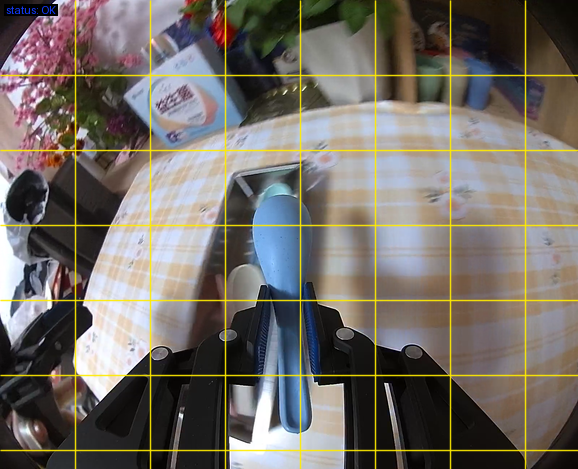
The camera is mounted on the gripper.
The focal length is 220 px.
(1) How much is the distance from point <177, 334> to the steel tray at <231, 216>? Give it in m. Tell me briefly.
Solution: About 0.162 meters, straight-line.
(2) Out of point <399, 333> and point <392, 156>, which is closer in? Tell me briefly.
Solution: Point <399, 333> is closest.
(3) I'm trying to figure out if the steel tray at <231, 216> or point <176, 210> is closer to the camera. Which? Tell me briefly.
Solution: Closer: the steel tray at <231, 216>
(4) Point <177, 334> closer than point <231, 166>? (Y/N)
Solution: Y.
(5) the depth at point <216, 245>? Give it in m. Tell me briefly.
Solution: I'd estimate 0.231 meters.
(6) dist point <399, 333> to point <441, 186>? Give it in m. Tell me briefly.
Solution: Best guess: 0.174 meters.
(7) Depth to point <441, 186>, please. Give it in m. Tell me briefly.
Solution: 0.210 meters, roughly.
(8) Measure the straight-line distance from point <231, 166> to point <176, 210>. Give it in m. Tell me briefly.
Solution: Roughly 0.119 meters in a straight line.
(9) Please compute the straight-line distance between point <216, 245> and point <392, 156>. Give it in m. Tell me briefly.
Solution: Estimated: 0.243 meters.
